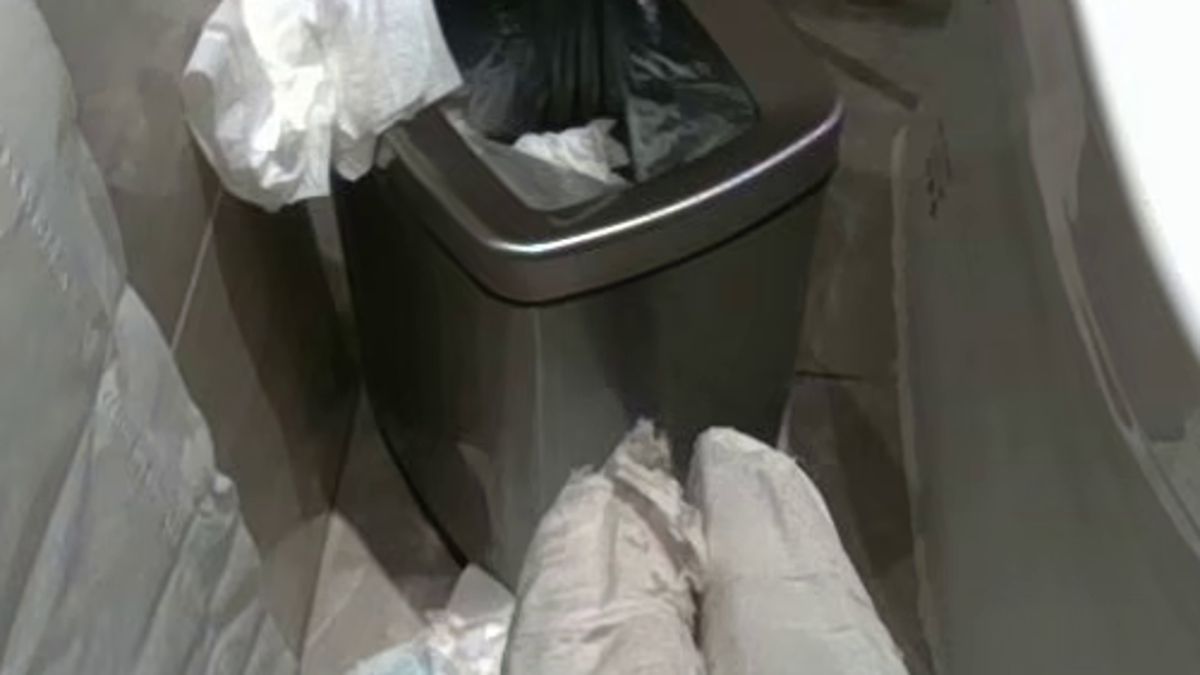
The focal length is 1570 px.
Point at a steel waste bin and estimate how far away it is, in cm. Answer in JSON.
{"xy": [588, 274], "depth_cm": 60.0}
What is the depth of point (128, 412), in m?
0.258
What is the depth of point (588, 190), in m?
0.686
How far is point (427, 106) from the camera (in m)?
0.616
